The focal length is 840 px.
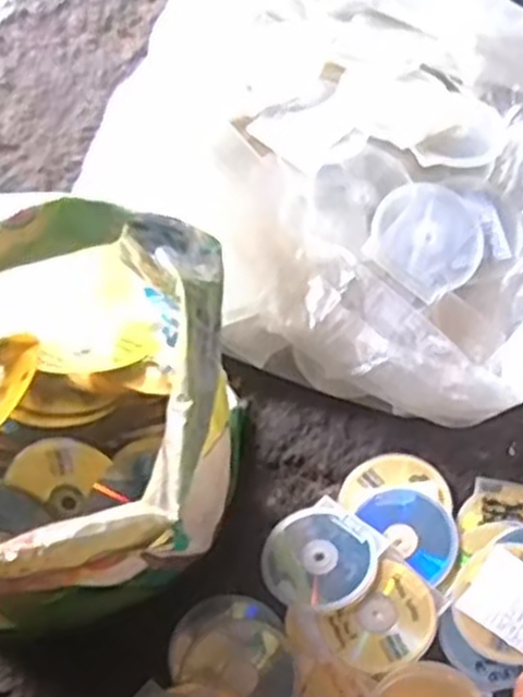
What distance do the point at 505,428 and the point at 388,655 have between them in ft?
0.966

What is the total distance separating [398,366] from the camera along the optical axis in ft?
2.839

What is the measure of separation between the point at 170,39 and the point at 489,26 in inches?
14.13

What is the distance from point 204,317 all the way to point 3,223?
0.151 metres

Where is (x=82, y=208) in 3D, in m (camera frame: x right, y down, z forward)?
(-0.125, -0.095, 0.637)

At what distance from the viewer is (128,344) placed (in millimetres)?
850

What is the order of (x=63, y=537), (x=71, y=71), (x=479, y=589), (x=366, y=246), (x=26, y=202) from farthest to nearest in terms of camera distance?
(x=71, y=71) → (x=366, y=246) → (x=479, y=589) → (x=26, y=202) → (x=63, y=537)

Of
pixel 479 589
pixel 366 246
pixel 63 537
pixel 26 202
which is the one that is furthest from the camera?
pixel 366 246

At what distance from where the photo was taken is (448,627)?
79.3cm

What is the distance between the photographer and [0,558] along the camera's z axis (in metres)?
0.527

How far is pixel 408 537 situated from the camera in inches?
33.33

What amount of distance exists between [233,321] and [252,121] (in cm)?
22.2

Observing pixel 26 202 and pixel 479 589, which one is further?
pixel 479 589

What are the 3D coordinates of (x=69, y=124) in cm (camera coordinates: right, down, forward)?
(-24.4, -27.9, 118.2)

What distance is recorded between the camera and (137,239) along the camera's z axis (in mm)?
655

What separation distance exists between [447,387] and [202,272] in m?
0.340

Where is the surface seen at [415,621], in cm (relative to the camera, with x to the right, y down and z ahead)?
(15.1, 26.8, 78.4)

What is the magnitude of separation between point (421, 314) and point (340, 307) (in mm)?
84

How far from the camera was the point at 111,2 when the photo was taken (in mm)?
1294

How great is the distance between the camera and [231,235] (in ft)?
2.916

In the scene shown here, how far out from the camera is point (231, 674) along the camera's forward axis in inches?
30.47

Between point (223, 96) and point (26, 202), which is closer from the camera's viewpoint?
point (26, 202)

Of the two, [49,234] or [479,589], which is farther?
[479,589]
